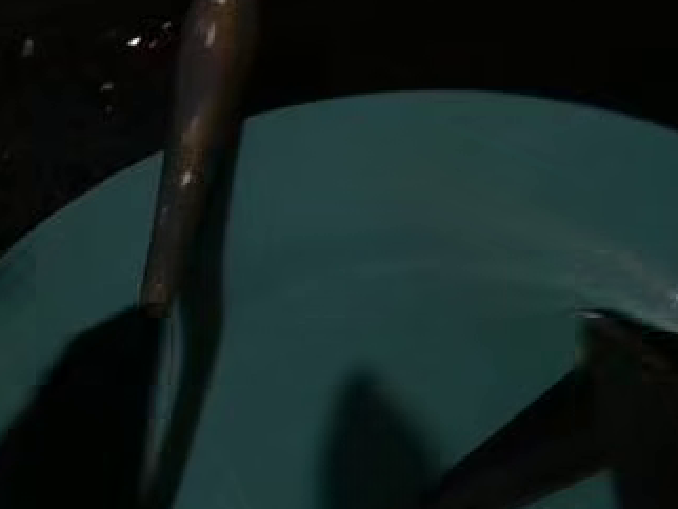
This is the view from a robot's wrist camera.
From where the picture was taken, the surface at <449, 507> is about 0.140 meters away.
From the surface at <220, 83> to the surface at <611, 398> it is 0.111 meters.
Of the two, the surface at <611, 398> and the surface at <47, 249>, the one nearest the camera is the surface at <611, 398>.
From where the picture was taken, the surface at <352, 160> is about 0.170 meters away.
